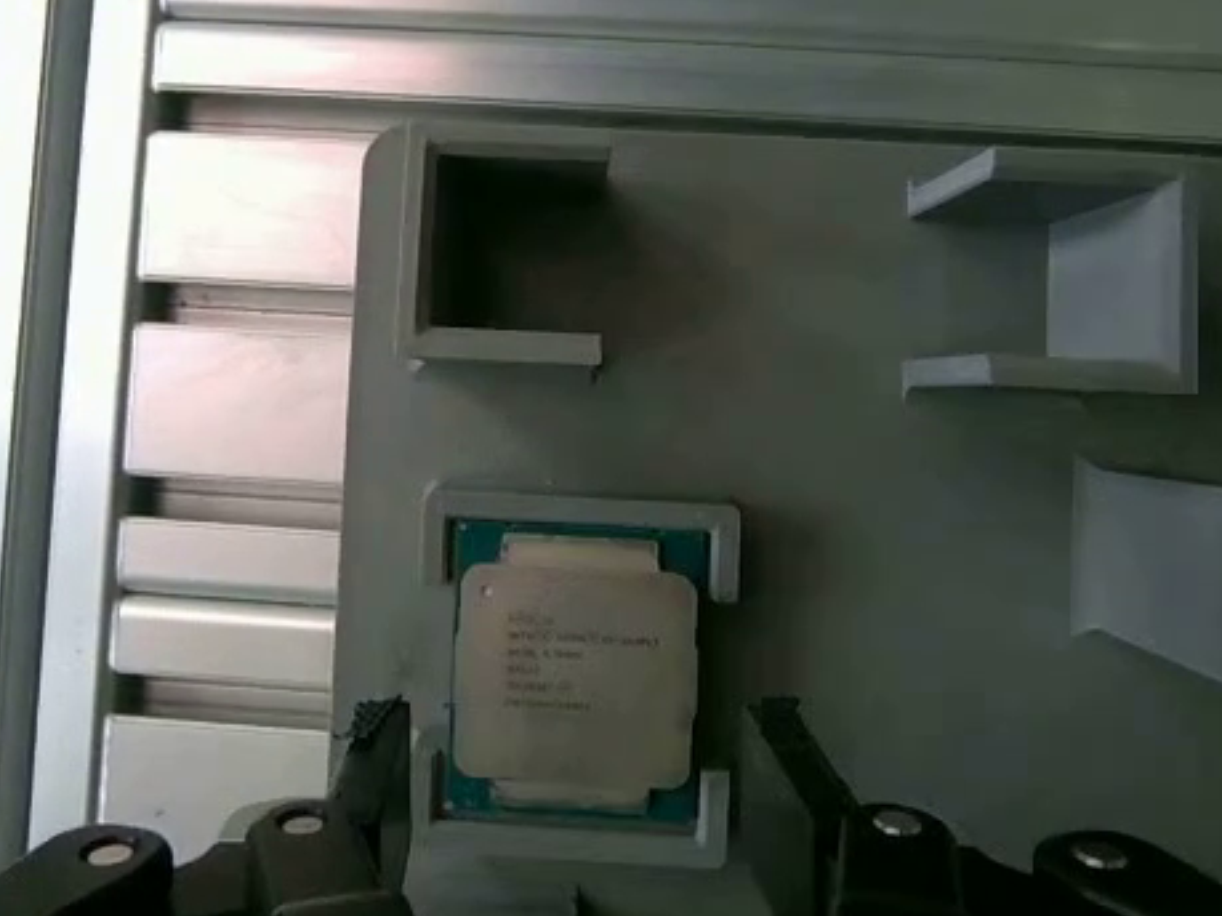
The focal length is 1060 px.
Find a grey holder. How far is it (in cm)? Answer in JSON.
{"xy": [1082, 254], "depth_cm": 19.2}
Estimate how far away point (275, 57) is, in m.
0.219
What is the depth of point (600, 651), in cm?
18.8
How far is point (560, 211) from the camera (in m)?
0.207
